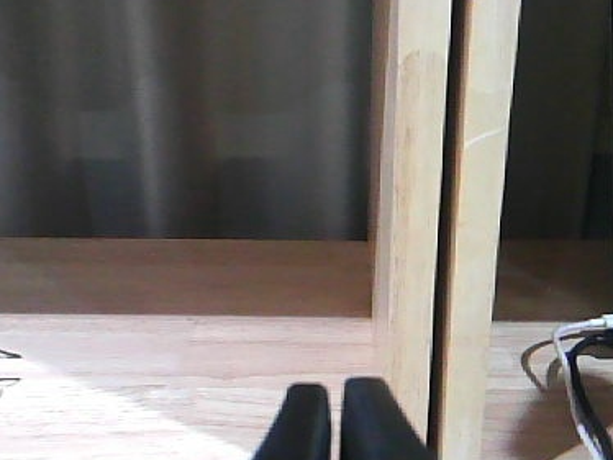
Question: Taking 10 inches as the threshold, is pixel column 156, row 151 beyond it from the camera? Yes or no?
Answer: Yes.

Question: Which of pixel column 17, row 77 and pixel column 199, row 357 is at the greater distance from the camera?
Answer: Pixel column 17, row 77.

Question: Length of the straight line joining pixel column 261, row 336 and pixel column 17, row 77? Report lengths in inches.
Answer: 13 inches.

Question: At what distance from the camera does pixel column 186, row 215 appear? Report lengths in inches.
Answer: 26 inches.

